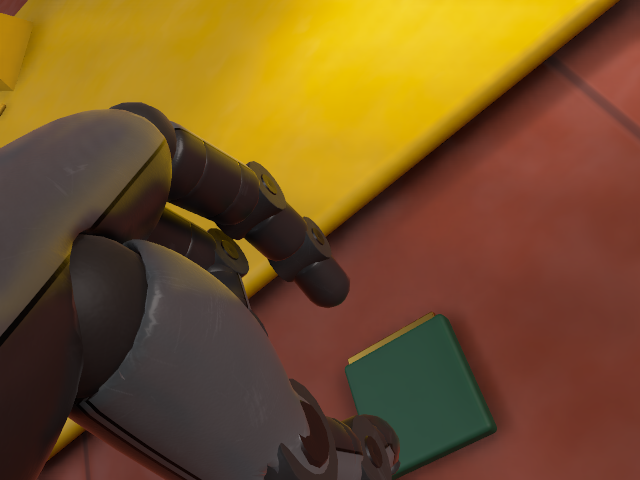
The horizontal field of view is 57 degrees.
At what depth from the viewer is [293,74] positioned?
31.5 cm

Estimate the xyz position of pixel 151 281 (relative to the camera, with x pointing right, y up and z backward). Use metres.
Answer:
(-0.025, -0.006, -0.086)

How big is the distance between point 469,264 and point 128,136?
15.3 centimetres

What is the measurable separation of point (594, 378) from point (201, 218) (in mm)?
202

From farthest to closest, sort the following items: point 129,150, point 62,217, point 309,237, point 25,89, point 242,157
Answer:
point 25,89
point 242,157
point 309,237
point 129,150
point 62,217

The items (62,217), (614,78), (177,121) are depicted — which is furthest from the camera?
(177,121)

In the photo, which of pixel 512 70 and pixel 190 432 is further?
pixel 512 70

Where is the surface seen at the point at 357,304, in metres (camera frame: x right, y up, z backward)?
(0.016, -0.028, -0.251)

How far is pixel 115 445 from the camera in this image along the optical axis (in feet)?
0.299

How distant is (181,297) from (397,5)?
0.242 meters

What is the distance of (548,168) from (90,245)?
0.187 meters

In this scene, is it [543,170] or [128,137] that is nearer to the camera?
[128,137]

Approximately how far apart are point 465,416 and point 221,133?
0.682 feet

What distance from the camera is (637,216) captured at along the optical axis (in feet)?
0.653

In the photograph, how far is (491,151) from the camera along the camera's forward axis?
0.799 ft

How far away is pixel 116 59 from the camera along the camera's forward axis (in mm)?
456

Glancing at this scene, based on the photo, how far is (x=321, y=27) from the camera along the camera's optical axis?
1.041 feet

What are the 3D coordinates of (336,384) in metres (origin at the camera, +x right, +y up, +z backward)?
(0.007, -0.059, -0.241)

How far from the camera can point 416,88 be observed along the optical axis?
258mm

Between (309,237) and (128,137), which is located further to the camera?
(309,237)

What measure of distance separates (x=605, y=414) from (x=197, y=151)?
14.5 cm

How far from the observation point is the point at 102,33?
19.48 inches

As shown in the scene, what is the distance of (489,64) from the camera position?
239 mm
